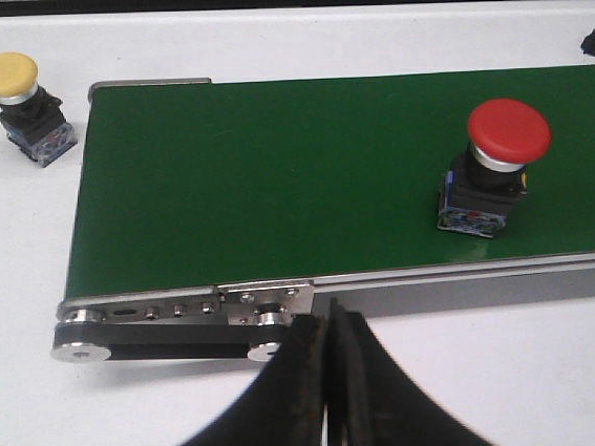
Query: For the yellow button at pixel [14, 70] to end up at the red button at pixel [510, 131], does it shift right or left?
Options: right | left
Result: right
Query: Would a 2.1 inches gap between the fingers be wide enough for the red button at pixel [510, 131]?
Options: Yes | No
Result: Yes
